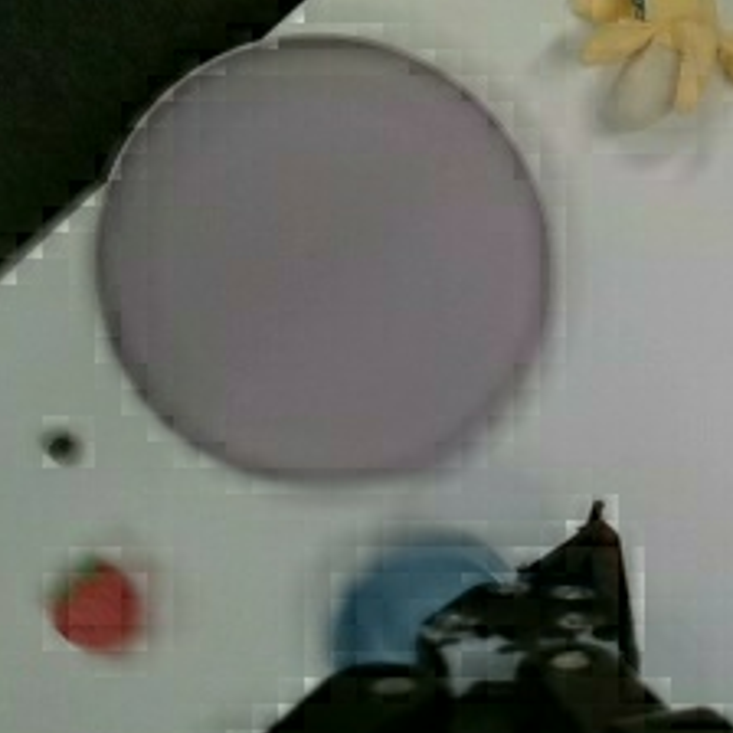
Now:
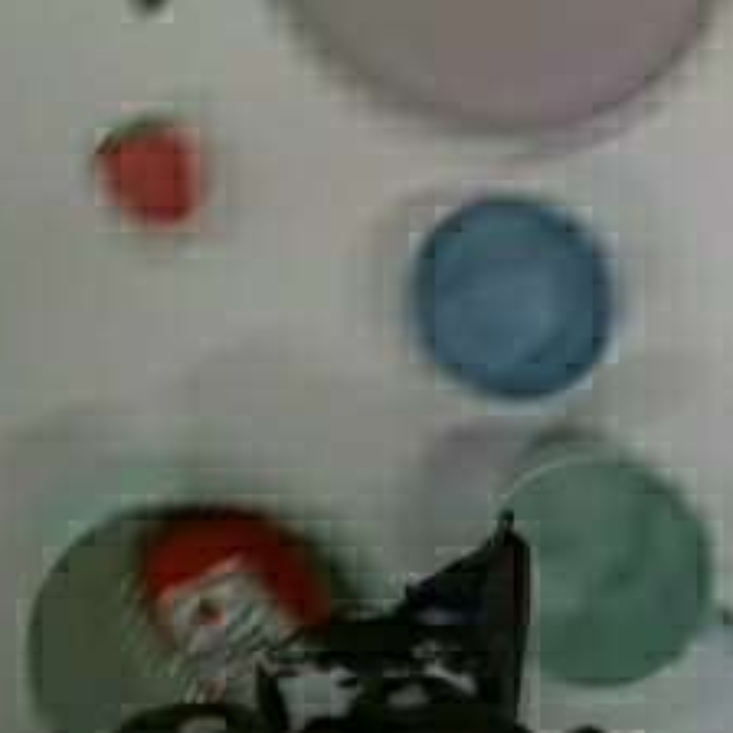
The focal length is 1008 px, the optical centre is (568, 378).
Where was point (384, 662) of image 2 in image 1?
on the gripper
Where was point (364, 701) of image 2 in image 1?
on the gripper
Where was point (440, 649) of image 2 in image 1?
on the gripper
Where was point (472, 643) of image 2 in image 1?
on the gripper
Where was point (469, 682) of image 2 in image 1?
on the gripper
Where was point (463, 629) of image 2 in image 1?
on the gripper
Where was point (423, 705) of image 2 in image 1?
on the gripper
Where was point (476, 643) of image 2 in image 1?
on the gripper
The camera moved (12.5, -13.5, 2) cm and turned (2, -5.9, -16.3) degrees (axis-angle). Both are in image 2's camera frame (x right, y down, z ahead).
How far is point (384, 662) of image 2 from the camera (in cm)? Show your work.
Same point in image 1: it moves with the camera, so can't triangulate
Estimated depth ≈ 11.3 cm
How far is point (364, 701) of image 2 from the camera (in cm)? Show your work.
Same point in image 1: it moves with the camera, so can't triangulate
Estimated depth ≈ 10.3 cm
